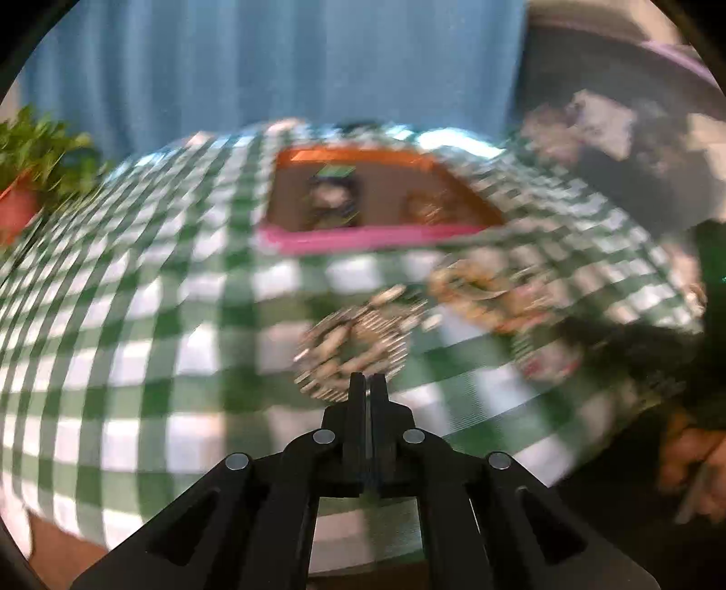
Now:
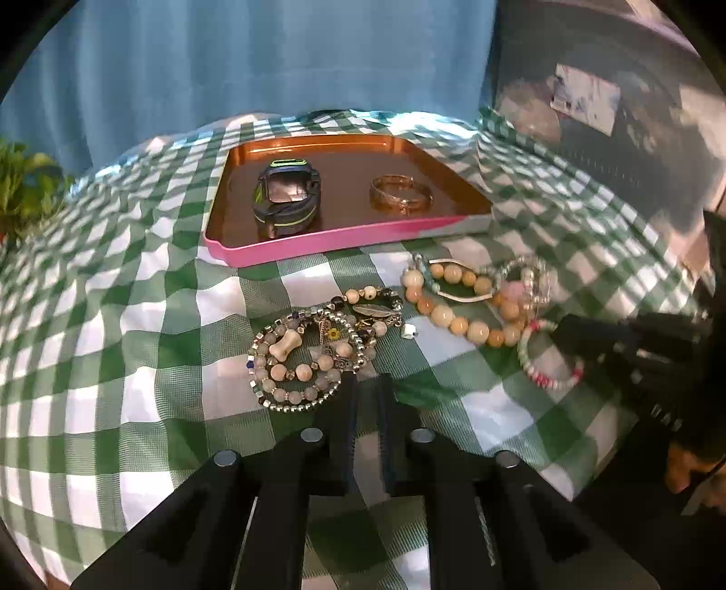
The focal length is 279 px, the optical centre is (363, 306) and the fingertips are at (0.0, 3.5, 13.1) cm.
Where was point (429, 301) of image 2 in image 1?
[451, 294]
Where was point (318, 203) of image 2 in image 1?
[358, 208]
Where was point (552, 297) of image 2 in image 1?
[556, 302]
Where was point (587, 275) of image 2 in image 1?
[590, 287]
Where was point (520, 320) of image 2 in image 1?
[526, 315]
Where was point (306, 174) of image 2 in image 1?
[348, 182]
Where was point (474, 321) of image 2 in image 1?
[487, 312]
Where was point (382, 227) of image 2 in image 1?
[413, 233]
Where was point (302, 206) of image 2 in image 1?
[345, 211]
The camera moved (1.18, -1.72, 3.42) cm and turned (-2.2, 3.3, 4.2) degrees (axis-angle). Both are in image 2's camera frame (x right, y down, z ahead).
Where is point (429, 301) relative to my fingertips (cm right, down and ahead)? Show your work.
Same point in image 1: (451, 294)
Lens distortion: small
With the camera's turn undone = (451, 294) rotated by (2.2, -3.3, -4.2) degrees = (432, 278)
Parallax in y = 278 - 301 = -23 px
Pixels from centre = 278 - 306 = -28 px
Depth = (focal length * move down - pixels from centre * move ahead) / parallax = (279 * (-1.72) - (-28) * 3.42) / (-23) = (-479.88 - (-95.76)) / (-23) = -384.12 / (-23) = 16.7 cm
Right of the camera = (x - centre x) * depth / focal length = (429 - 363) * 16.7 / 279 = 4.0 cm
Down from the camera = (y - centre y) * depth / focal length = (301 - 306) * 16.7 / 279 = -0.3 cm
From the fingertips = (right, down, depth) - fingertips = (4.0, -0.3, 16.7) - (0.0, 3.5, 13.1) = (4.0, -3.8, 3.6) cm
Would closing now pinch that exact spot? no
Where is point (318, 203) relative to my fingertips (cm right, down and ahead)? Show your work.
Same point in image 1: (358, 208)
Lens distortion: too large to triangulate
Depth by eye ~ 20.9 cm
Right of the camera ~ -3.6 cm
Down from the camera ~ -8.2 cm
From the fingertips = (right, down, depth) - fingertips = (-3.6, -8.2, 20.9) - (0.0, 3.5, 13.1) = (-3.6, -11.7, 7.8) cm
Would closing now pinch that exact spot? no
